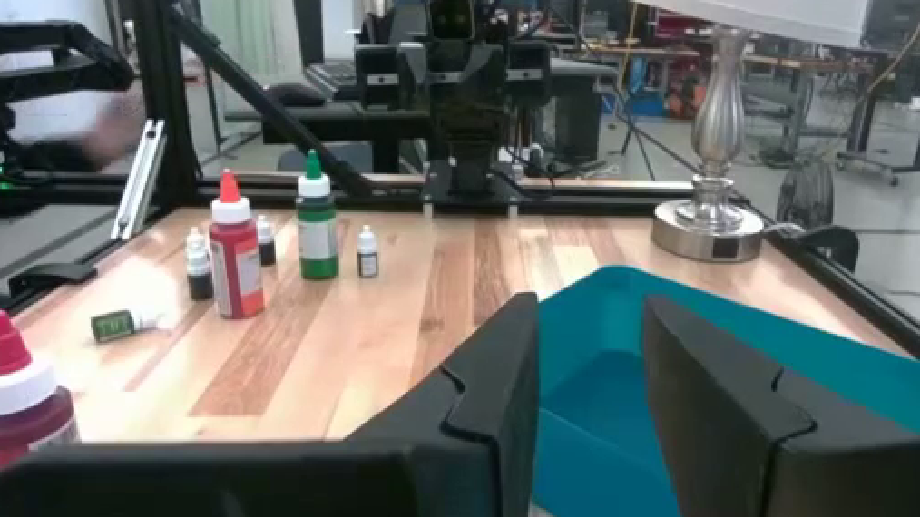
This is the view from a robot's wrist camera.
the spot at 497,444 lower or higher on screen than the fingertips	Lower.
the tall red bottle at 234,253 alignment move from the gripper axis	Left by 24.6 centimetres, then down by 13.5 centimetres.
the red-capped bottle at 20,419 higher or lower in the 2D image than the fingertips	Lower.
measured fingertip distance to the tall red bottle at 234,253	43.0 centimetres.
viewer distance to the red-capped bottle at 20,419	24.0 centimetres.
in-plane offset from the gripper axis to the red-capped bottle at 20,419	Left by 22.1 centimetres, then down by 10.8 centimetres.
